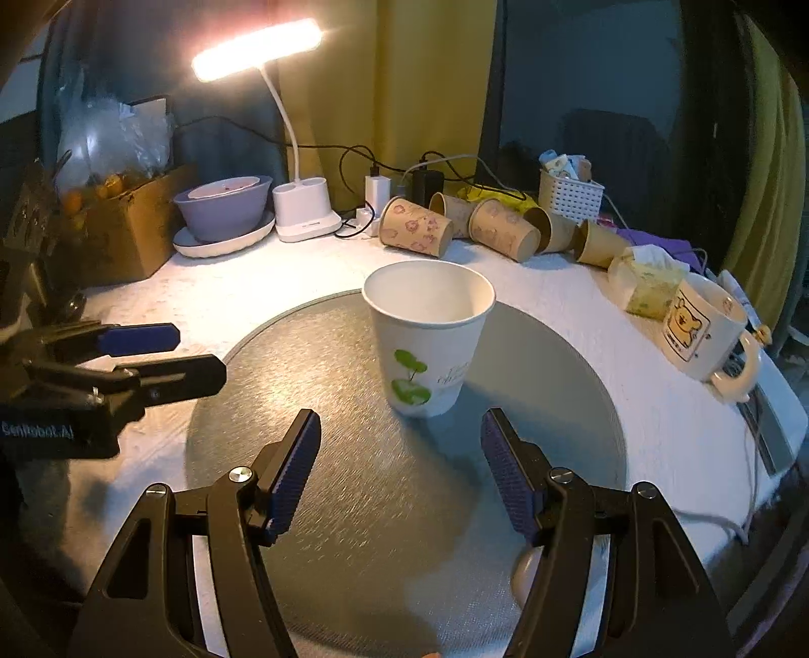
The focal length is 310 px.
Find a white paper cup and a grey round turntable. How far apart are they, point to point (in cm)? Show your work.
White paper cup: at (430, 339), depth ≈ 14.9 cm
Grey round turntable: at (354, 532), depth ≈ 13.5 cm
Difference across the image ≈ 10.6 cm
Depth difference = 14.9 - 13.5 = 1.4 cm
Distance = √(difference across the image² + depth difference²) = √(10.6² + 1.4²) = 10.7 cm
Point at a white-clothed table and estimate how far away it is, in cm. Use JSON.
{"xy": [582, 304], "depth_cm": 32.2}
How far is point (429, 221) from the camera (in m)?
0.371
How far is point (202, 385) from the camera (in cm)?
11.2
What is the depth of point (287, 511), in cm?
7.8
